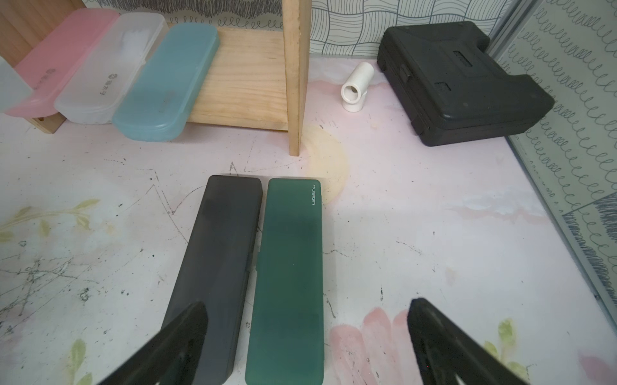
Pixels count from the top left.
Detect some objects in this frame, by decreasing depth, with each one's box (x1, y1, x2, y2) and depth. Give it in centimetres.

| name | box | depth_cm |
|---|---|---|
| white plastic pipe fitting | [341, 62, 374, 112] | 35.5 |
| black plastic tool case | [377, 21, 554, 146] | 31.8 |
| wooden shelf | [188, 27, 288, 131] | 30.6 |
| blue plastic pencil case | [112, 23, 219, 141] | 25.5 |
| black plastic tool case | [163, 175, 263, 385] | 22.6 |
| green rectangular case | [245, 179, 324, 385] | 19.5 |

